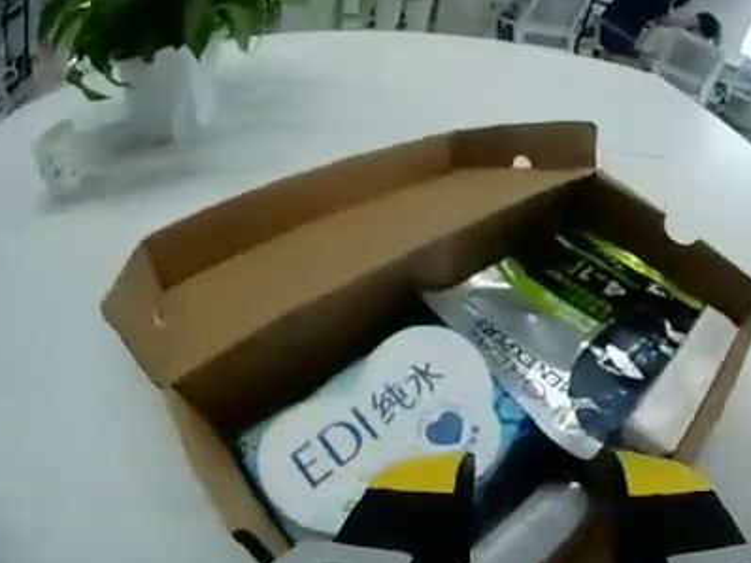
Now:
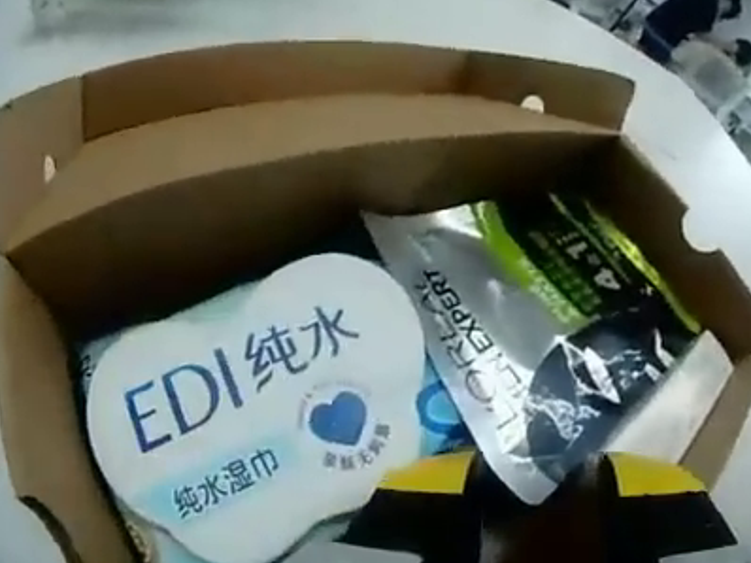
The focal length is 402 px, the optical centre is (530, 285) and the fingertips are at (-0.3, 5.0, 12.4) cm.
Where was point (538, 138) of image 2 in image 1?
[532, 201]
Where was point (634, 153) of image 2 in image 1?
[611, 182]
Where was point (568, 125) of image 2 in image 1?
[553, 178]
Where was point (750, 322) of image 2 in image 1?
[741, 289]
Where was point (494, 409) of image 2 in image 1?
[548, 402]
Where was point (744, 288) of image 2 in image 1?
[728, 263]
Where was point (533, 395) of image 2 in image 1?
[573, 387]
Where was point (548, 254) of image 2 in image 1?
[564, 283]
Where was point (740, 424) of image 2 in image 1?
[739, 371]
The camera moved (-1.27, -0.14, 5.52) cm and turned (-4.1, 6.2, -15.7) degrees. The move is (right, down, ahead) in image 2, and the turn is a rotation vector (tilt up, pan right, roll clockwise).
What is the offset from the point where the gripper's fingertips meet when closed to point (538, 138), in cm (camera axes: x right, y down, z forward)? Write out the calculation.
In image 1: (532, 201)
Lens distortion: too large to triangulate
Depth by eye: about 17.7 cm
Right of the camera: about 0.4 cm
Down from the camera: about -6.7 cm
From the fingertips = (right, down, depth) - fingertips = (0.4, -6.7, 17.7) - (-0.3, 5.0, 12.4) = (0.7, -11.7, 5.3) cm
Between the fingers? no
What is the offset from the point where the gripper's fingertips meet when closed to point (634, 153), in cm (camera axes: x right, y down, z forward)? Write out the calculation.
In image 1: (611, 182)
Lens distortion: too large to triangulate
Depth by eye: about 22.0 cm
Right of the camera: about 6.1 cm
Down from the camera: about -7.6 cm
From the fingertips = (right, down, depth) - fingertips = (6.1, -7.6, 22.0) - (-0.3, 5.0, 12.4) = (6.4, -12.6, 9.6) cm
Between the fingers? no
